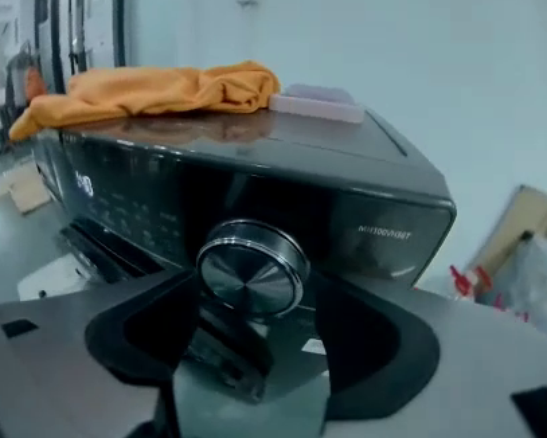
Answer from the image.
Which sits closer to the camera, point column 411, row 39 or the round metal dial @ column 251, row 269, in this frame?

Looks like the round metal dial @ column 251, row 269.

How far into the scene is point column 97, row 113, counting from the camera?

Roughly 0.138m.

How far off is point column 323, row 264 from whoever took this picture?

About 0.120m.

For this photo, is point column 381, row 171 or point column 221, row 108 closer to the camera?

Point column 381, row 171, by the look of it.

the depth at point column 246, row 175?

I'd estimate 0.099m.

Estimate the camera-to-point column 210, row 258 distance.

Somewhere near 0.114m.

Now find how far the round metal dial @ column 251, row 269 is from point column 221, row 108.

approx 0.171m

